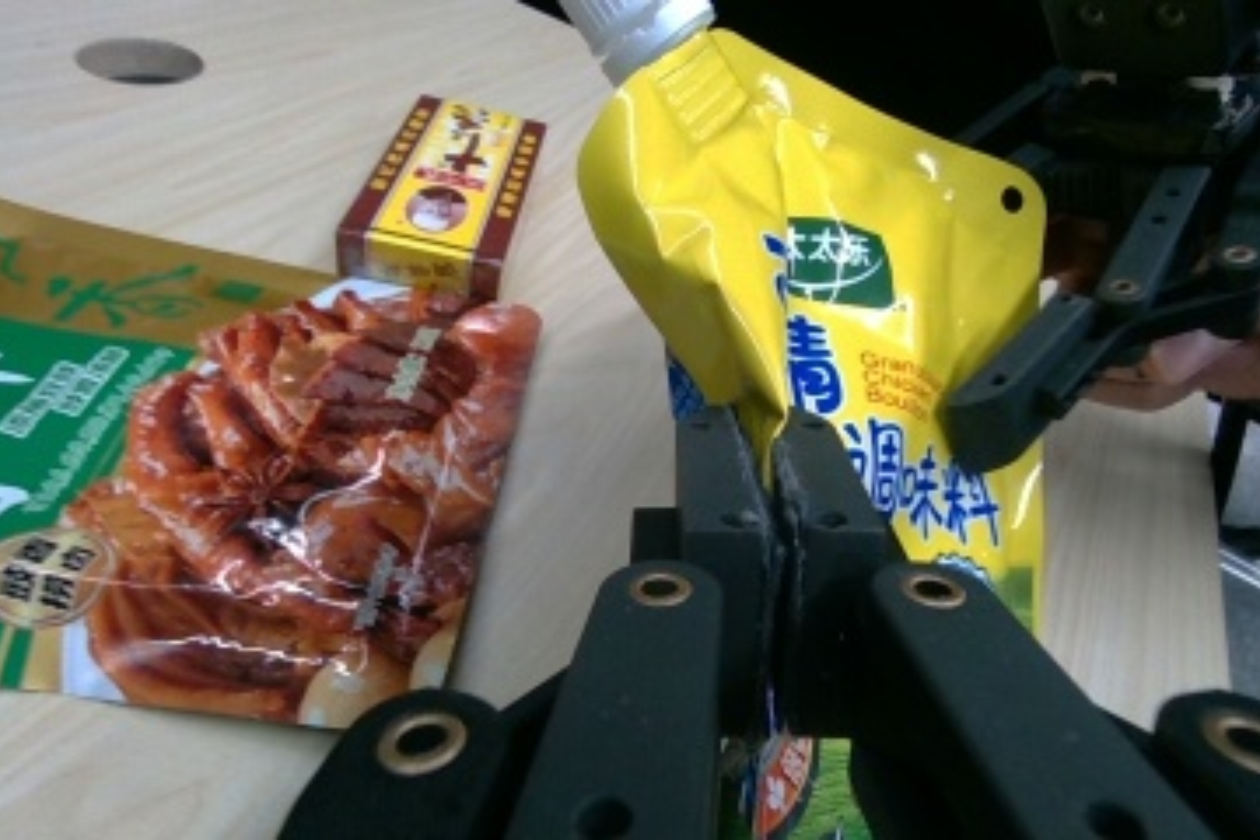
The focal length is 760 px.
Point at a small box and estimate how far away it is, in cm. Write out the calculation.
Pixel: (439, 166)
Opposite edges: (373, 177), (513, 221)
Apparent size = sqrt((513 - 373)^2 + (221 - 177)^2) = 147 px
Actual size: about 5.6 cm
Distance from the camera = focal length * actual size / apparent size = 760 * 5.6 / 147 = 29.0 cm
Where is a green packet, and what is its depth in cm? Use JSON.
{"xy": [26, 435], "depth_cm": 19.3}
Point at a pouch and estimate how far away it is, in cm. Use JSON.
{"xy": [817, 295], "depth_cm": 13.4}
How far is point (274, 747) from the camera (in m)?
0.166
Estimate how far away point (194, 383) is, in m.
0.216
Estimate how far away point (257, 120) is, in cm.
33.8
